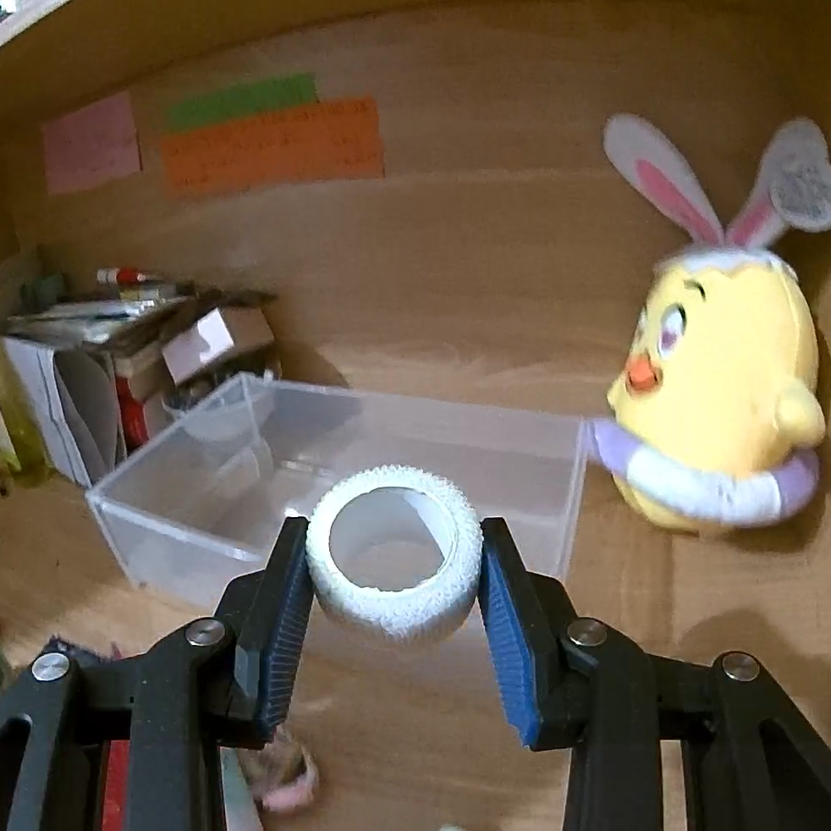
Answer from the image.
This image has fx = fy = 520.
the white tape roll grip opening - 0.035 m.
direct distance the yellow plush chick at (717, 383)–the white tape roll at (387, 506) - 0.207 m.
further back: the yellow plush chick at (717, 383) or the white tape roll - The yellow plush chick.
